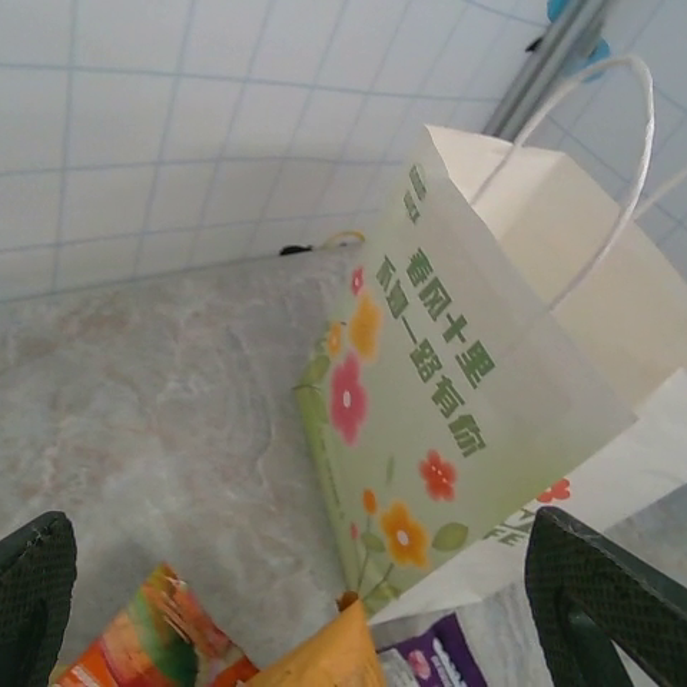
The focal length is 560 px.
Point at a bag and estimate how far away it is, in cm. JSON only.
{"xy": [503, 335], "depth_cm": 26.1}
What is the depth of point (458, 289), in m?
0.29
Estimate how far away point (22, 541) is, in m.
0.08
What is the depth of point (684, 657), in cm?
5.8
